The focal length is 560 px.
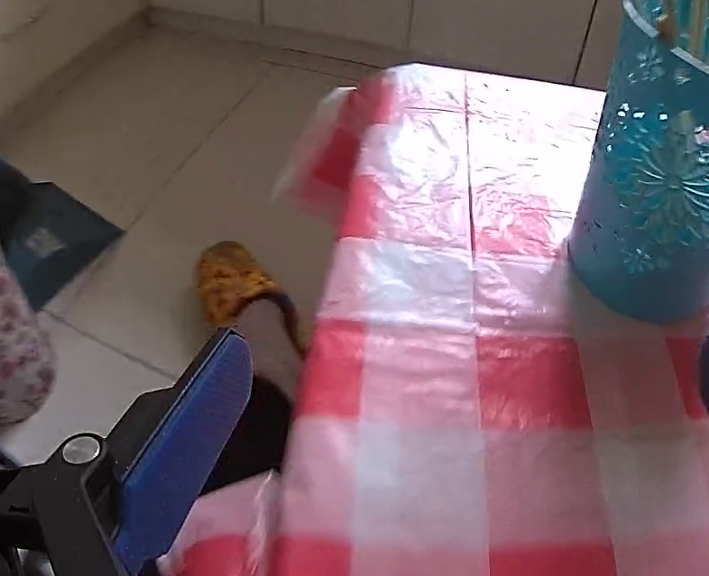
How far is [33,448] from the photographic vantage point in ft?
2.195

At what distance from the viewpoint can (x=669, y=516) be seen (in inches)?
8.49

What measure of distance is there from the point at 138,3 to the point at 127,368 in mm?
1019

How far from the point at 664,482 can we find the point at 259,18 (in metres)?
1.297

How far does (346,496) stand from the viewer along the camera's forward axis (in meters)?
0.229

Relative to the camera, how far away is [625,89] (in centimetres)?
21.9

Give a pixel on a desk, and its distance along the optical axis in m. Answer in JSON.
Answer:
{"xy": [520, 492], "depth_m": 0.230}

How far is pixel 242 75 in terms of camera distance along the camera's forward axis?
1211mm

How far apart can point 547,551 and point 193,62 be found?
1.313 meters

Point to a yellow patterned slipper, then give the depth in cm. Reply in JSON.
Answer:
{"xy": [231, 280], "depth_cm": 74.5}

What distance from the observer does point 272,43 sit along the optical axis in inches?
49.63

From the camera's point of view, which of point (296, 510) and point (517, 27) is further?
point (517, 27)

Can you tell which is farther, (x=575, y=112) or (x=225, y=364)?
(x=575, y=112)

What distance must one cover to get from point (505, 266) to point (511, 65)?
0.932m

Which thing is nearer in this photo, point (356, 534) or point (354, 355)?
point (356, 534)

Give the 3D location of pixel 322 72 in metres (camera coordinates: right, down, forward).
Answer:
(-0.086, -0.493, 1.223)

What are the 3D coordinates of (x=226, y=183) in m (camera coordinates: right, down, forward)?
(-0.239, -0.183, 0.994)

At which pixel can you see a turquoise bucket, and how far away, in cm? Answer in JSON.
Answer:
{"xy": [702, 178], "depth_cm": 20.3}

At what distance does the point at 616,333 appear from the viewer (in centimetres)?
28.5

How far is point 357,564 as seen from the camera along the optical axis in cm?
21.0
